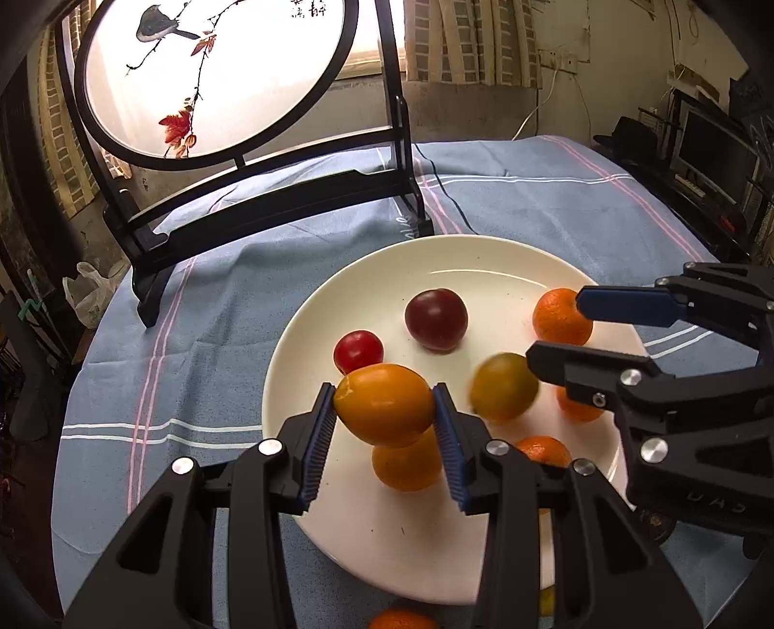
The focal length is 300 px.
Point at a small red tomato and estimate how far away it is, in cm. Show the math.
Position in the image: (358, 348)
Endpoints: (333, 358), (381, 342)
Span in pixels = √((381 − 333)² + (358 − 342)²) = 51 px
True span ≈ 3.2 cm
Distance = focal length × true span ÷ span in pixels = 300 × 3.2 ÷ 51 = 18.8 cm
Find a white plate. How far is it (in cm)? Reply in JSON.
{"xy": [409, 545], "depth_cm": 12.3}
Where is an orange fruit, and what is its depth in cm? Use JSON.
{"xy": [557, 320], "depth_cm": 17.0}
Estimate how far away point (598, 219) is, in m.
0.298
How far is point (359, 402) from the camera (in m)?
0.103
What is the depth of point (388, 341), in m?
0.214
